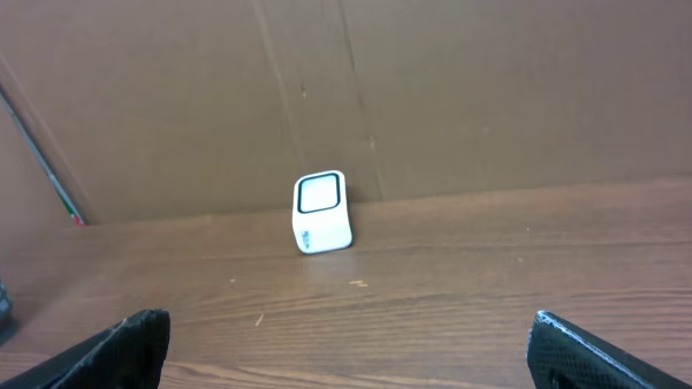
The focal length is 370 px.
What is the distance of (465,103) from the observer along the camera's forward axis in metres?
0.599

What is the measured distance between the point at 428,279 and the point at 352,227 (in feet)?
0.649

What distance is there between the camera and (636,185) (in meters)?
0.572

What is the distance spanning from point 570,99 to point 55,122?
1077 millimetres

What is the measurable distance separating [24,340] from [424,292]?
62.3 cm

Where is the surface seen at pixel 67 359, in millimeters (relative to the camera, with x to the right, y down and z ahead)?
(-50, 30, 67)

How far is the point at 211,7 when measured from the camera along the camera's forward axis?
0.638m

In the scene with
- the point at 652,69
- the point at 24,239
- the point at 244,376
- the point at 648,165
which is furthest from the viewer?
the point at 24,239

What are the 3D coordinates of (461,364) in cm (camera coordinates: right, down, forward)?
(11.6, 17.0, 37.3)

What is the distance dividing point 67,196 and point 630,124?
1.268 meters

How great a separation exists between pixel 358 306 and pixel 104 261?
0.586m

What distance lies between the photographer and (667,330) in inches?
13.94

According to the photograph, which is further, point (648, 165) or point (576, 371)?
point (648, 165)

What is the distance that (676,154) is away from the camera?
0.555m

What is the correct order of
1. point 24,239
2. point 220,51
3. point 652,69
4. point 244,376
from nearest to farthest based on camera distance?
point 244,376, point 652,69, point 220,51, point 24,239

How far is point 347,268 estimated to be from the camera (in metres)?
0.556

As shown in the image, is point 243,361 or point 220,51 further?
point 220,51

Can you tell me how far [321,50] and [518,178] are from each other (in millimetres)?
398

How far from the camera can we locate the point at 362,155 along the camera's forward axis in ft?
2.275

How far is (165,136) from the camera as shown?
2.630 feet

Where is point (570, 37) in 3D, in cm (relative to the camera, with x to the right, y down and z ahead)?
(31.5, -22.0, 51.8)

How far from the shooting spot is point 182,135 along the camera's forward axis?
78.7cm

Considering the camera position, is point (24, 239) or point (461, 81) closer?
point (461, 81)
